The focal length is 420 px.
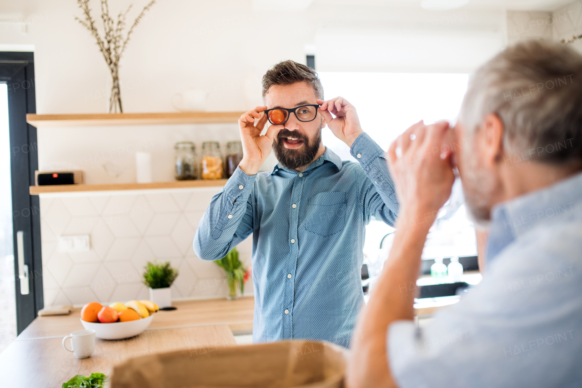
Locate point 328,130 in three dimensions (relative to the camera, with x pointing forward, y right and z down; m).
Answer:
(2.88, 0.25, -0.43)

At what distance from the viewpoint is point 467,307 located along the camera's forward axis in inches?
19.8

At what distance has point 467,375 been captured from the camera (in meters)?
0.48

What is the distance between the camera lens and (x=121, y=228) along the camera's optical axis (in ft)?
8.47

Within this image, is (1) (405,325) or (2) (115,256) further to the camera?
(2) (115,256)

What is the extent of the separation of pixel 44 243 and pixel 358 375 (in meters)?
2.51

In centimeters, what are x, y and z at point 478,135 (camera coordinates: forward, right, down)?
(60, 27, -8)

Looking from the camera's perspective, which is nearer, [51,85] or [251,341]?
[251,341]

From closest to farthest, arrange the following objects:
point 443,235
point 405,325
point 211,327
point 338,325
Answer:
point 405,325 < point 338,325 < point 211,327 < point 443,235

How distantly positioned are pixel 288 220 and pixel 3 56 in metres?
2.22

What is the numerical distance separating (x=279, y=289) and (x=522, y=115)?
3.53 ft

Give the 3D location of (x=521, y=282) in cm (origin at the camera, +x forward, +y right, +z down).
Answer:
(48, 27, 10)

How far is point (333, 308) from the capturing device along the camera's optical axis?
144 cm

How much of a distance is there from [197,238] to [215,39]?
1663 millimetres

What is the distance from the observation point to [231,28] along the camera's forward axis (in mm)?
2707

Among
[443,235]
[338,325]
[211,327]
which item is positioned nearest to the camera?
[338,325]

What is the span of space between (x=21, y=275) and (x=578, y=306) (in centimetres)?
288

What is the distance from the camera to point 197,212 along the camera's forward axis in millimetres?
2676

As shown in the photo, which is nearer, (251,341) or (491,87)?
(491,87)

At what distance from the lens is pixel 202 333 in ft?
6.41

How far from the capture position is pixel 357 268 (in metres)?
1.52

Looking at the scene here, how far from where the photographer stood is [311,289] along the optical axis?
145 cm

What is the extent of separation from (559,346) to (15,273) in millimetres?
2913
